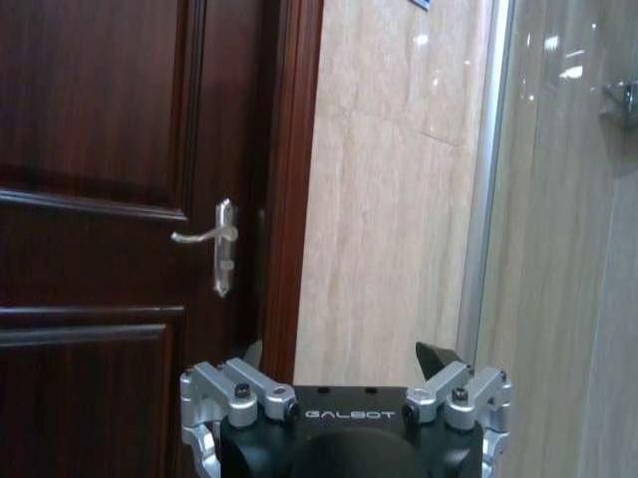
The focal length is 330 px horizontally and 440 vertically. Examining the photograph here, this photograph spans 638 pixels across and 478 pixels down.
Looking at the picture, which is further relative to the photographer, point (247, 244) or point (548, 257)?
point (548, 257)

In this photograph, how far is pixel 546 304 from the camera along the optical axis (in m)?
1.080

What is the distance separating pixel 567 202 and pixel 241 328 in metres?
1.133

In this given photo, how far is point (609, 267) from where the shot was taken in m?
1.286

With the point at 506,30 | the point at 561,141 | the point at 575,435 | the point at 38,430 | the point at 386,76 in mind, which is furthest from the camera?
the point at 575,435

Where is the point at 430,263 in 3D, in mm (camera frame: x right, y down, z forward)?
(262, 40, 807)

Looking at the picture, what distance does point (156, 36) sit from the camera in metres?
0.575

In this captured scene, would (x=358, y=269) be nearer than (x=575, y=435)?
Yes

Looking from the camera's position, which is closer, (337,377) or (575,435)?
(337,377)

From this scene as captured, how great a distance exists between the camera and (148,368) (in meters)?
0.606

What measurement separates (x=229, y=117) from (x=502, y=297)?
0.820 meters

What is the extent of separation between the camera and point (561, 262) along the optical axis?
44.65 inches

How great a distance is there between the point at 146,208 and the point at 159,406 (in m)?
0.285

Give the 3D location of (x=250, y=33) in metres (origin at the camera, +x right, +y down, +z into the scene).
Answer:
(-0.147, -0.314, 0.652)

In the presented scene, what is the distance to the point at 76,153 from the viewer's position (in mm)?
529

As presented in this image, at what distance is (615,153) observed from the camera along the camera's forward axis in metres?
1.260

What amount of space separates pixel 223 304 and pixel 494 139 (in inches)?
29.36

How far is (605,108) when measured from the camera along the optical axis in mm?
1183

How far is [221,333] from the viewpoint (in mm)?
664

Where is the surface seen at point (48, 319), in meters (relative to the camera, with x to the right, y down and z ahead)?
(-0.449, 0.094, 0.527)

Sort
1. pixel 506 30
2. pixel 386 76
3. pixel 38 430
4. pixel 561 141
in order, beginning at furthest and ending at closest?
pixel 561 141 → pixel 506 30 → pixel 386 76 → pixel 38 430

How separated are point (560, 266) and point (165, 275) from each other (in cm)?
123.5

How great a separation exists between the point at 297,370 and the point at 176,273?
273mm
